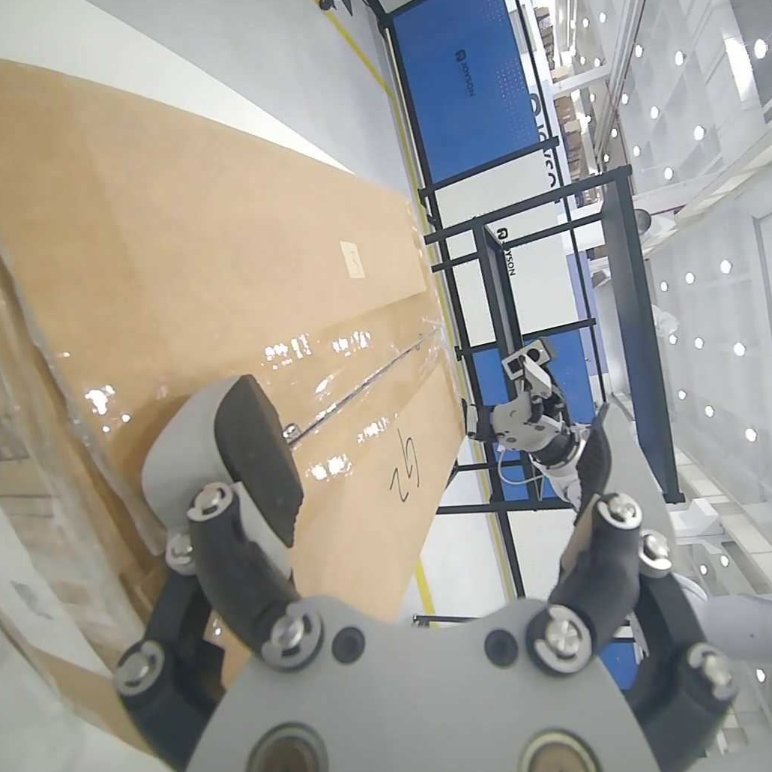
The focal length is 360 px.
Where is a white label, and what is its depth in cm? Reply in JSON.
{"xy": [351, 255], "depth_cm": 20.0}
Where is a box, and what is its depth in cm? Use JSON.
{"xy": [148, 250], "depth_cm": 9.5}
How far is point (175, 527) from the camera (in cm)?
7.7
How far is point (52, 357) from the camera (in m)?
0.070
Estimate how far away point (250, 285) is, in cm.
12.8
